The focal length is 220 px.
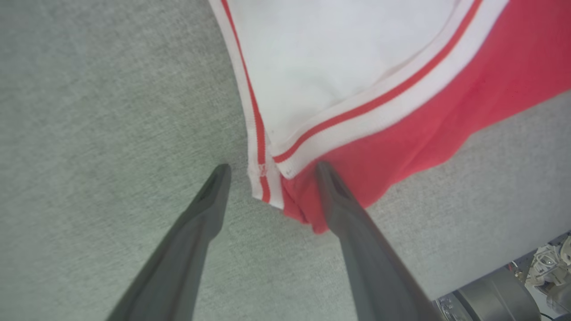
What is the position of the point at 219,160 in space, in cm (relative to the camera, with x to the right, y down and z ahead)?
(-3.2, 0.4, 10.5)

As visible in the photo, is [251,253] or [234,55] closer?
[234,55]

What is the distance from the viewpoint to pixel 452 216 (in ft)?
0.436

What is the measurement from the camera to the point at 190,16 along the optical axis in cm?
9.0

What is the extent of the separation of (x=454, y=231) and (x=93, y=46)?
0.730ft

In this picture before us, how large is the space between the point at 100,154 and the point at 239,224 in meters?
0.076

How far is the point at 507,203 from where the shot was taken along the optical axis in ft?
0.447

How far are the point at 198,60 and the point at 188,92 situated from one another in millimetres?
15

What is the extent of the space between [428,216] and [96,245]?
19.1 centimetres

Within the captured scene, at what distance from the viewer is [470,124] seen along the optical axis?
0.106 meters

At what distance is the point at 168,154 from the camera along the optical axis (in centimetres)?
10.3

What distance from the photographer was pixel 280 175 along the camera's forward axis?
106mm

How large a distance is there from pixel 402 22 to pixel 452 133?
0.059 m

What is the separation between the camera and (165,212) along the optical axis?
110mm

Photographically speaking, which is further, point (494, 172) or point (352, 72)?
point (494, 172)

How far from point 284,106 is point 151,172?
7.2 centimetres

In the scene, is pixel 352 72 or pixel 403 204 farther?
pixel 403 204

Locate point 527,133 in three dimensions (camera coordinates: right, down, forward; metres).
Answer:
(0.141, -0.011, 0.119)

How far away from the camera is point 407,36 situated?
0.094m

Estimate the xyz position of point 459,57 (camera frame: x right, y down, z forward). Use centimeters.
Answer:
(8.0, -4.4, 9.7)

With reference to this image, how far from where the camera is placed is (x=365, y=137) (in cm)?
10.4
